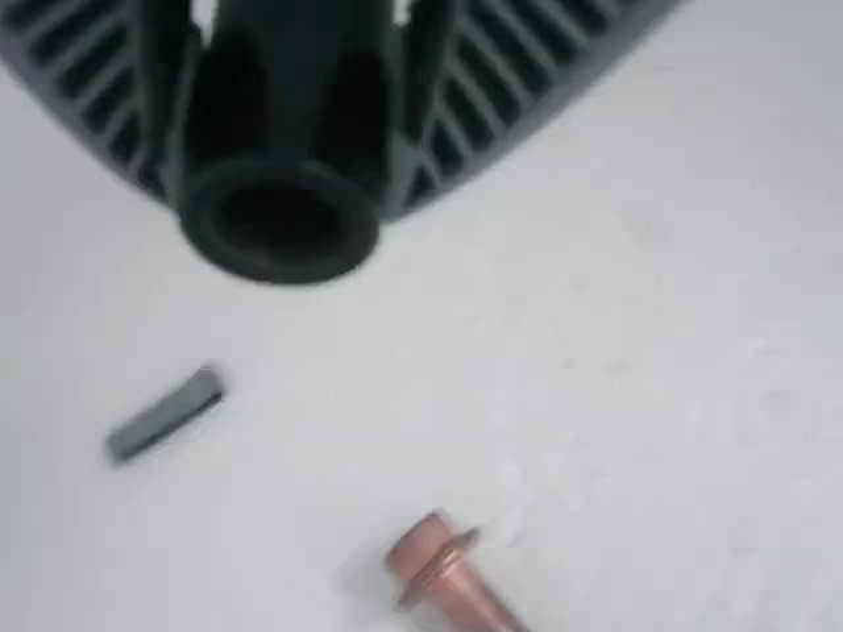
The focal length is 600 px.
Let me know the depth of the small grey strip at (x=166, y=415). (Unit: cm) 24.9
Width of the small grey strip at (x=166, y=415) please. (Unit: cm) 1.4
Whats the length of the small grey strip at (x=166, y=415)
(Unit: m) 0.056
